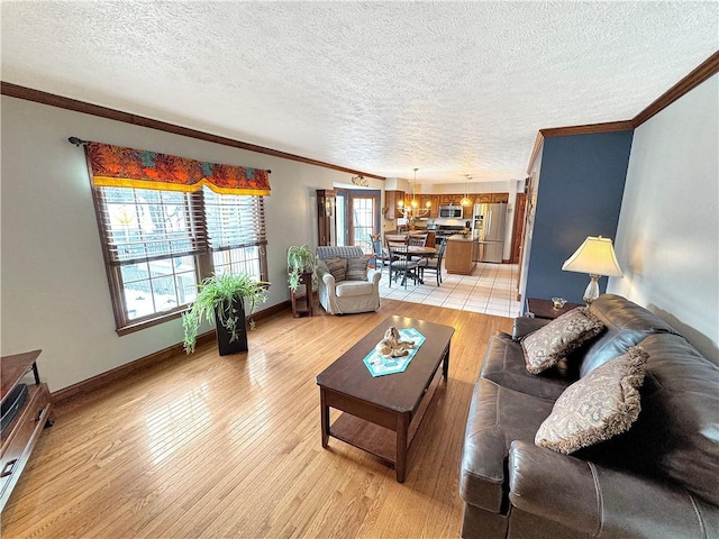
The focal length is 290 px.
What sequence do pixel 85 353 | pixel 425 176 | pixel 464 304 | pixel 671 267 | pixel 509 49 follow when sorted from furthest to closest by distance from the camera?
pixel 425 176
pixel 464 304
pixel 85 353
pixel 671 267
pixel 509 49

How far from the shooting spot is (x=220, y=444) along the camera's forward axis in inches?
77.1

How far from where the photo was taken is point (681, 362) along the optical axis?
1246 mm

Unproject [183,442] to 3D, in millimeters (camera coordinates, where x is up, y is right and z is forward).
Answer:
(-1169, -1184, 1961)

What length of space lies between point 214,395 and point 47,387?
3.64 ft

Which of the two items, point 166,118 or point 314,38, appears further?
point 166,118

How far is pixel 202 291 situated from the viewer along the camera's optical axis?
3.05 m

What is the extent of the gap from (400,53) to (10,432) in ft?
9.49

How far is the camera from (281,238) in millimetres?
4371

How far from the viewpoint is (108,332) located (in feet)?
8.49

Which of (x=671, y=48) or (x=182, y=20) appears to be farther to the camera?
(x=671, y=48)

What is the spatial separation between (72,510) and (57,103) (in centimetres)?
265

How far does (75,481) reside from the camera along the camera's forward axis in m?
1.69

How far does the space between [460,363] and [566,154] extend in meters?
2.46

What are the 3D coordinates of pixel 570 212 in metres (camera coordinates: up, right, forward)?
(0.62, 2.30, 3.17)

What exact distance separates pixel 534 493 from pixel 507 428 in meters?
0.38

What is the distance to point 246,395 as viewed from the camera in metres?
2.46

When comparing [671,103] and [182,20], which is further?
[671,103]

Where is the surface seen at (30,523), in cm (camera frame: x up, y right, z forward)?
(-127, -164, 146)

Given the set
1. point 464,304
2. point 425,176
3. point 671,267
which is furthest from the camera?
point 425,176

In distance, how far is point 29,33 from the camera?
1360mm

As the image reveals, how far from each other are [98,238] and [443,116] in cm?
314

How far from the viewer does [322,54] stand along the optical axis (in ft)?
5.01
